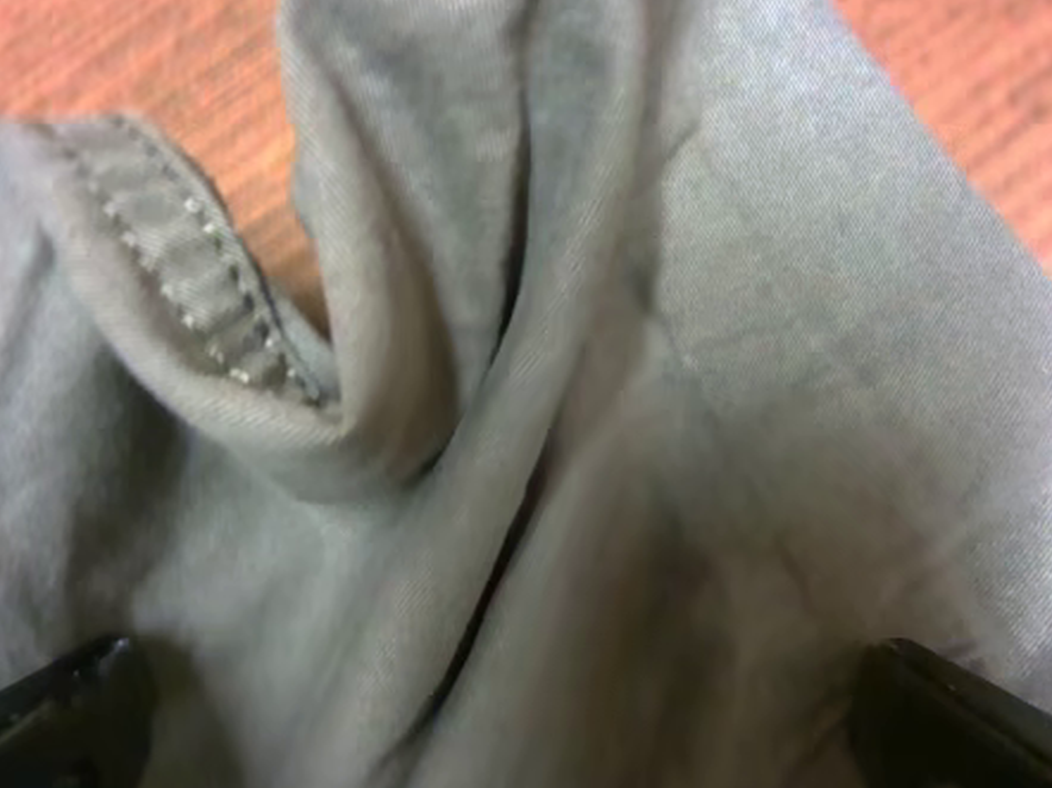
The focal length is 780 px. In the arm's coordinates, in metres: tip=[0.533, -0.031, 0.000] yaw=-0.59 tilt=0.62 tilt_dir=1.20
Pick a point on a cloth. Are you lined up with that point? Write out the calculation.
Cloth: at (708, 427)
Where the gripper would land if it went straight down: (504, 676)
Gap right in the picture ≈ 0.027 m
Gap up in the picture ≈ 0.032 m
Picture right, in the arm's axes = (cos(yaw), sin(yaw)) = (cos(-0.59), sin(-0.59)) = (0.831, -0.556)
Picture up, in the arm's axes = (-sin(yaw), cos(yaw)) = (0.556, 0.831)
Move = gap right * picture right + gap up * picture up = 0.027 * (0.831, -0.556) + 0.032 * (0.556, 0.831) = (0.040, 0.012) m
Target = tip + move = (0.533, -0.031) + (0.040, 0.012) = (0.573, -0.019) m
Distance to move = sqrt(0.040^2 + 0.012^2) = 0.042 m
Lined up (within 0.02 m)? 0.042 >= 0.02, so no
